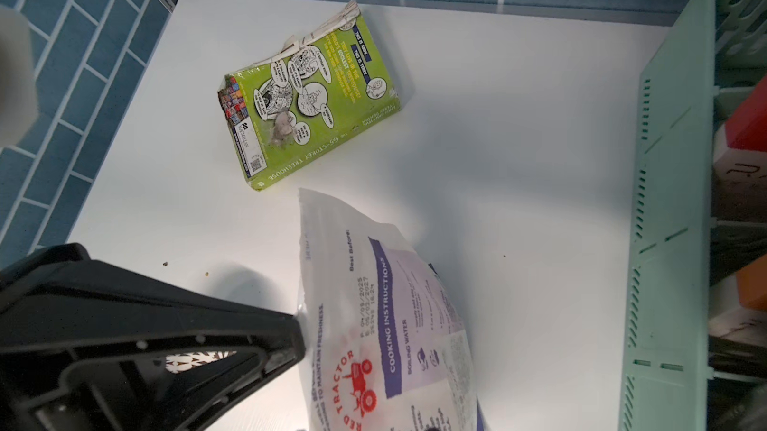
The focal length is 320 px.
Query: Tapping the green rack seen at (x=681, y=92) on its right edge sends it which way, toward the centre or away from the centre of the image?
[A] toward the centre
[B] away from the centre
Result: A
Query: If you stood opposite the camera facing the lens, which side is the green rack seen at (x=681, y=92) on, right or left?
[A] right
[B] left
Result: B
